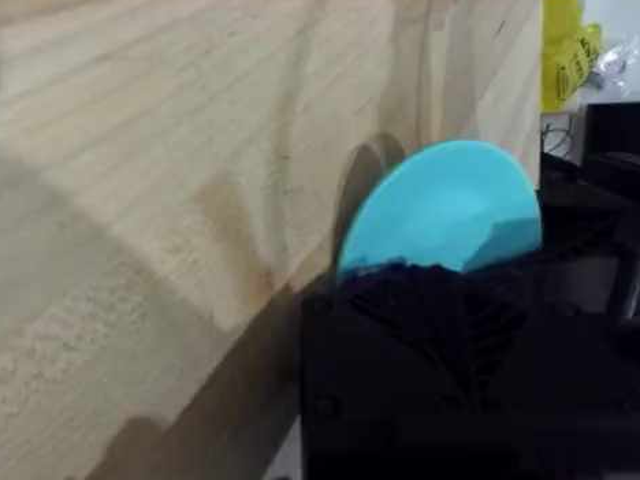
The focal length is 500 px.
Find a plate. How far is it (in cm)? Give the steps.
Pixel: (441, 212)
Opposite edges: (357, 212), (536, 201)
Apparent span = √((536 - 357)² + (212 - 201)²) = 179 px
Actual span ≈ 6.8 cm
Distance from the camera = focal length · actual span / apparent span = 500 · 6.8 / 179 = 19.0 cm
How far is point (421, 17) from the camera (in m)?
0.259
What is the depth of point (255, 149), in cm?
14.2
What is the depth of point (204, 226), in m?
0.126
